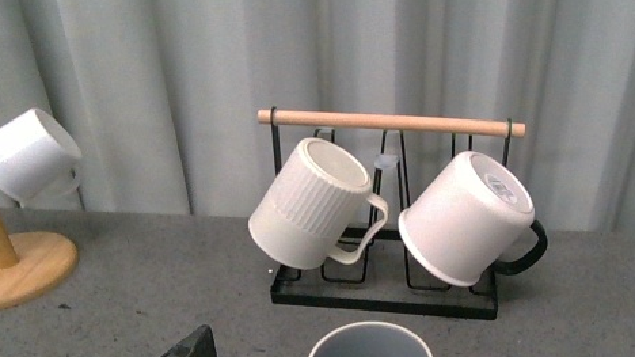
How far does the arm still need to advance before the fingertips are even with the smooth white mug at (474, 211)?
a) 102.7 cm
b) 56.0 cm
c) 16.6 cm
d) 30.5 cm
d
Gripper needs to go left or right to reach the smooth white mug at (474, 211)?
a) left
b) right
b
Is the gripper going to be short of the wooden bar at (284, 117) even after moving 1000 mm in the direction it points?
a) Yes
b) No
b
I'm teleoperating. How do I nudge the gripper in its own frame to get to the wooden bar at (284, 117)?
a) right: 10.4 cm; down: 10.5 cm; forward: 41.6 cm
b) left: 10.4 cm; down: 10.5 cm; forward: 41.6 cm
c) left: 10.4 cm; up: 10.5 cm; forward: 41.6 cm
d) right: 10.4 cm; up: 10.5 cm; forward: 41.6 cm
b
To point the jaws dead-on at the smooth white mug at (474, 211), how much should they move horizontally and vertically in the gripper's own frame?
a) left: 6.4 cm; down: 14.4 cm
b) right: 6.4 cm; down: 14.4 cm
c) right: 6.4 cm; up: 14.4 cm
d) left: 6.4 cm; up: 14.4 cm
b
